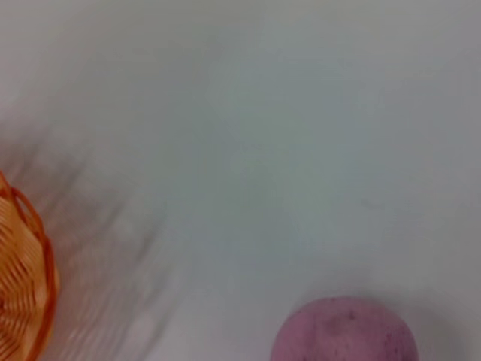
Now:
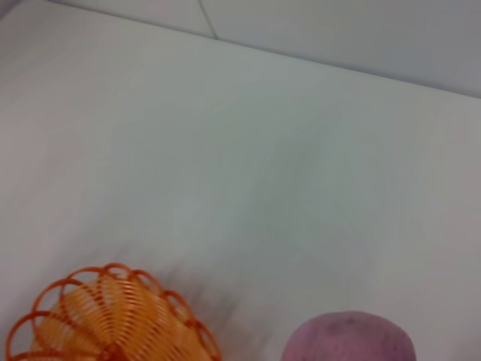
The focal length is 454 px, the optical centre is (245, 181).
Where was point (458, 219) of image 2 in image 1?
[352, 68]
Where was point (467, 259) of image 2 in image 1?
[358, 114]
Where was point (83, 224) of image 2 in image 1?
out of view
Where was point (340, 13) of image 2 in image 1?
out of view
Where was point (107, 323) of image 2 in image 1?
out of view
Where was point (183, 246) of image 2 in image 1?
[13, 103]
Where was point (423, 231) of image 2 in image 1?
[313, 83]
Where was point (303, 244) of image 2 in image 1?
[171, 99]
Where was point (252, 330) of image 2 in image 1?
[104, 203]
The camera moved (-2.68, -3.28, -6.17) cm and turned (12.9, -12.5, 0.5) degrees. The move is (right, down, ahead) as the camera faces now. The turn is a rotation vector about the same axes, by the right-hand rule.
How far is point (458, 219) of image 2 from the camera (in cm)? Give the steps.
Match in image 1: (352, 68)
Lens distortion: small
Corrected for the turn = (352, 68) rotated by (-12.9, 12.5, -0.5) degrees = (458, 167)
Disparity in y = 167 - 219 = -52 px
Pixels from centre = 167 - 181 = -14 px
Depth = (focal length * move down - pixels from centre * move ahead) / disparity = (454 * (-3.28) - (-14) * (-6.17)) / (-52) = (-1489.12 - 86.38) / (-52) = -1575.5 / (-52) = 30.3 cm
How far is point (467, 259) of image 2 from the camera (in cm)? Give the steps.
Match in image 1: (358, 114)
Lens distortion: small
Corrected for the turn = (358, 114) rotated by (-12.9, 12.5, -0.5) degrees = (470, 214)
Disparity in y = 214 - 259 = -45 px
Pixels from centre = 214 - 181 = 33 px
Depth = (focal length * move down - pixels from centre * move ahead) / disparity = (454 * (-3.28) - 33 * (-6.17)) / (-45) = (-1489.12 - (-203.61)) / (-45) = -1285.51 / (-45) = 28.6 cm
